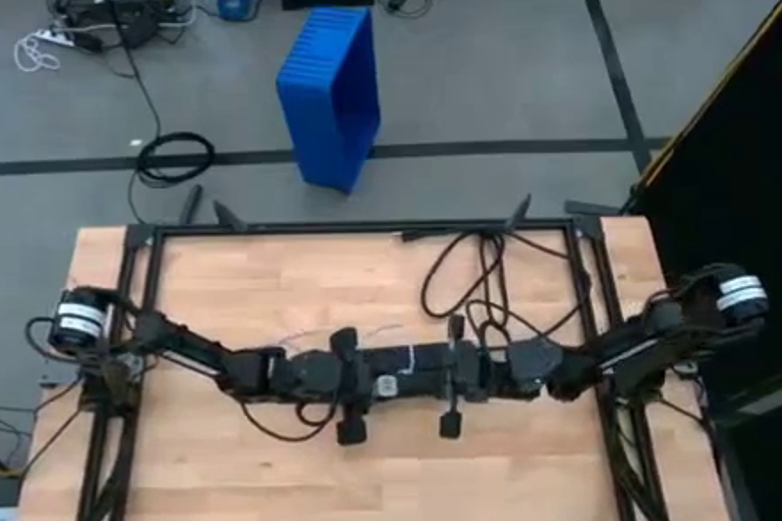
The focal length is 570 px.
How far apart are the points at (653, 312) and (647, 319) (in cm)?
1.2
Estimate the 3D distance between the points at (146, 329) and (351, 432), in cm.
35.1
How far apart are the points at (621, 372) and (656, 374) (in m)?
0.05
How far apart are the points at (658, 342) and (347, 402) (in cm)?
45.9
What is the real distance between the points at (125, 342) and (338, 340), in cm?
35.4
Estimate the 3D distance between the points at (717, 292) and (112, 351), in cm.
75.2
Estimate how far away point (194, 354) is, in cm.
75.2
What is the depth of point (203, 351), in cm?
76.6
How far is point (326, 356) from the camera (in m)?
0.81
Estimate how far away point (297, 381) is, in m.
0.81
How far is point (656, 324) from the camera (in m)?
0.72
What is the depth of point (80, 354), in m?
0.69
